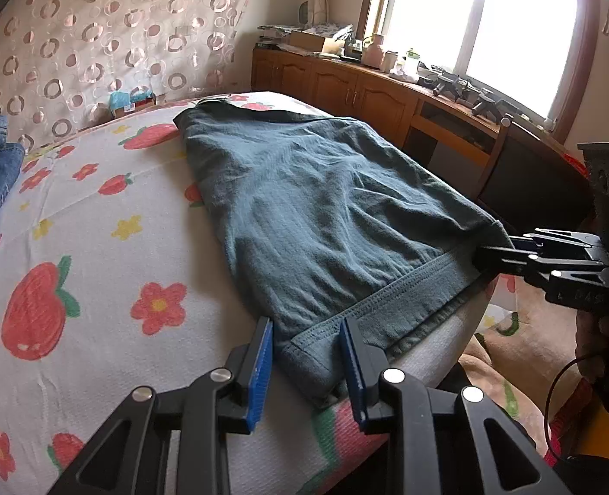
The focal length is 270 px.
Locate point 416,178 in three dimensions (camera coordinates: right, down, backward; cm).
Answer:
(10.8, -6.7, -23.4)

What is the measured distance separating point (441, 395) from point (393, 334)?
5.9 cm

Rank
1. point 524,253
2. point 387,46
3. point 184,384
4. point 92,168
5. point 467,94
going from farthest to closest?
point 387,46 → point 467,94 → point 92,168 → point 524,253 → point 184,384

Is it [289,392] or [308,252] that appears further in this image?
[308,252]

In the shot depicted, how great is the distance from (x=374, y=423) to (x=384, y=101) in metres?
1.41

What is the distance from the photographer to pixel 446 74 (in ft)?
3.45

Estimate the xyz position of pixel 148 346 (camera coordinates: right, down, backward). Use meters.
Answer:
(-0.078, 0.048, -0.109)

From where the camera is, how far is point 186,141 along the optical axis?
0.23 meters

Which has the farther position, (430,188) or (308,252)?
(430,188)

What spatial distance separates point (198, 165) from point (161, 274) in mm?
110

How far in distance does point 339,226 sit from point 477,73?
168.2 cm

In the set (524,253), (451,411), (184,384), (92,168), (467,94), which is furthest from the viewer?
(467,94)

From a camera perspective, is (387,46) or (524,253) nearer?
(524,253)

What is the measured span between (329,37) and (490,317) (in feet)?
5.98

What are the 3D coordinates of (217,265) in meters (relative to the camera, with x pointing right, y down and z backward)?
(-0.051, 0.010, -0.151)

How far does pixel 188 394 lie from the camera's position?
6.4 cm

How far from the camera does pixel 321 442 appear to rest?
91mm

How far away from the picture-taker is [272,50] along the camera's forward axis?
1.57 metres

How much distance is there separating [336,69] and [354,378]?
1.62 m

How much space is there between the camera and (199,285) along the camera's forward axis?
13.9 cm

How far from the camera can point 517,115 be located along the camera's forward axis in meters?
0.90

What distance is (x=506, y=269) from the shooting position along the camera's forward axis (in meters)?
0.15

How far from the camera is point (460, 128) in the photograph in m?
0.98
